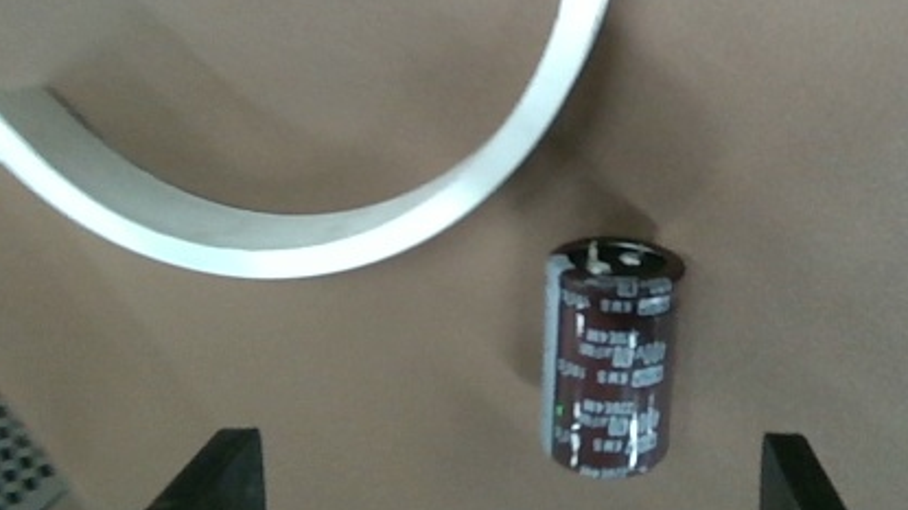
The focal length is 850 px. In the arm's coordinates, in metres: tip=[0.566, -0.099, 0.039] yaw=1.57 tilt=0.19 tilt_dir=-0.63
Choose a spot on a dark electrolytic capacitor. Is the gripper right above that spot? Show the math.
Dark electrolytic capacitor: at (609, 357)
Going straight down, the gripper lands at: (533, 403)
Offset right in the image: about 0.018 m
Offset up in the image: about 0.015 m
Image right, in the arm's axes = (cos(yaw), sin(yaw)) = (cos(1.57), sin(1.57)) = (0.001, 1.000)
Image up, in the arm's axes = (-sin(yaw), cos(yaw)) = (-1.000, 0.001)
Move = offset right * image right + offset up * image up = 0.018 * (0.001, 1.000) + 0.015 * (-1.000, 0.001) = (-0.015, 0.018) m
New position = tip + move = (0.566, -0.099) + (-0.015, 0.018) = (0.551, -0.081) m
Distance to move = sqrt((-0.015)^2 + 0.018^2) = 0.023 m
Lined up (within 0.02 m)? 0.023 >= 0.02, so no
